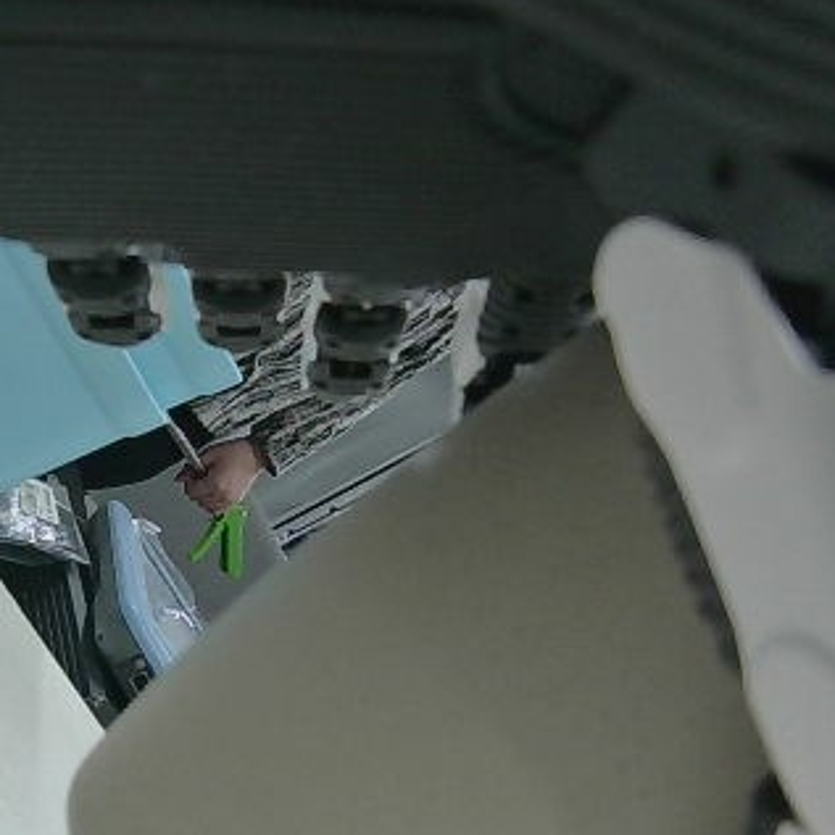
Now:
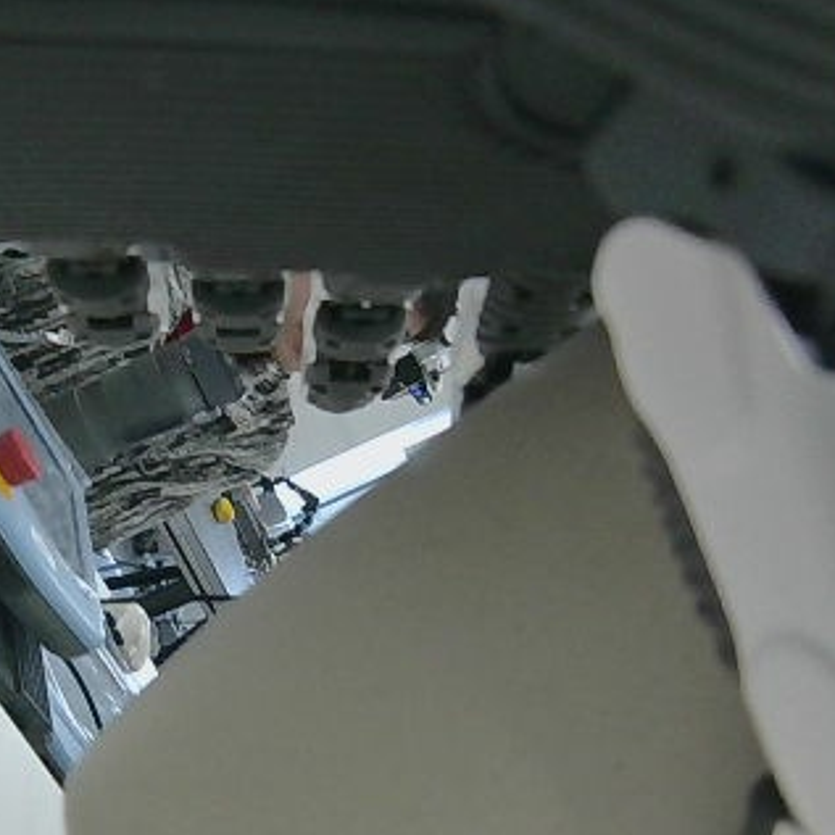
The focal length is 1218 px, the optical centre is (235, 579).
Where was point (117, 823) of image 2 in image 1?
moved
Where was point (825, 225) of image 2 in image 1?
on the gripper
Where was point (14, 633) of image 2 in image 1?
out of view
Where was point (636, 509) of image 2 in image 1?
moved
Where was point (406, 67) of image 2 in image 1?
on the gripper
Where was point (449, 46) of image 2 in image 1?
on the gripper
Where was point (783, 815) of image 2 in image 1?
on the gripper
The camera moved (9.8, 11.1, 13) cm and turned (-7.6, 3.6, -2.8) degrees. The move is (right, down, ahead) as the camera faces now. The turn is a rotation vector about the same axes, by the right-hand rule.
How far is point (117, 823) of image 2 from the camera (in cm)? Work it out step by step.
Match in image 1: it moved, so can't triangulate
Estimated depth ≈ 14.1 cm
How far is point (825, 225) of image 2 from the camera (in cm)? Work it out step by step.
Match in image 1: it moves with the camera, so can't triangulate
Estimated depth ≈ 6.7 cm
